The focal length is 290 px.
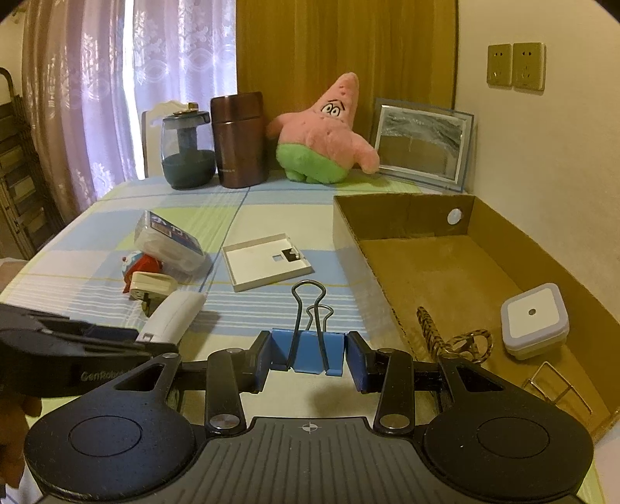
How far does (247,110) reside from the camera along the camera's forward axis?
0.481 m

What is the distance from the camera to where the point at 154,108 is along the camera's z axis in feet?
3.494

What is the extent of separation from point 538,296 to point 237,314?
28.2 centimetres

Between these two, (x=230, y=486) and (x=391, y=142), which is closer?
(x=230, y=486)

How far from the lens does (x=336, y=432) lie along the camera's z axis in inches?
2.13

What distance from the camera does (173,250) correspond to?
0.291 m

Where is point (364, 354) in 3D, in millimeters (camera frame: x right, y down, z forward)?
(20, 31, 100)

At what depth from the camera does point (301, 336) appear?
0.416 feet

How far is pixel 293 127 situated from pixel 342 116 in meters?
0.100

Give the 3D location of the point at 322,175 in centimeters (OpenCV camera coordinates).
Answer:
(2.6, -17.4, 52.4)

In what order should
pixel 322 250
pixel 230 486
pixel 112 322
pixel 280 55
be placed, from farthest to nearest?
pixel 280 55
pixel 322 250
pixel 112 322
pixel 230 486

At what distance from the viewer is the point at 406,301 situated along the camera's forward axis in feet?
0.895

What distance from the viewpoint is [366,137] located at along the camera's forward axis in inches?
23.35

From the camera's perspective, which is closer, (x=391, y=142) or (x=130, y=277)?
(x=130, y=277)

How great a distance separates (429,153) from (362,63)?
0.802 feet

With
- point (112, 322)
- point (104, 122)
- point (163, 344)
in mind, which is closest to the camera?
point (163, 344)

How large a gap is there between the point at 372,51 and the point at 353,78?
103mm

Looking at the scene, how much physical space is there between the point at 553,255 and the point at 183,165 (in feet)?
2.204

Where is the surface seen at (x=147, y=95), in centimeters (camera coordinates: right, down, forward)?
(-86.4, -92.1, 116.0)

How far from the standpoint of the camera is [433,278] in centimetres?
30.1

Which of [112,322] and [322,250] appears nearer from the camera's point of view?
[112,322]

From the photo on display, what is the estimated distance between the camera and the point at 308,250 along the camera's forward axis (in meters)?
0.357

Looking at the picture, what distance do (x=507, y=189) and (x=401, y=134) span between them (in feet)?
0.810
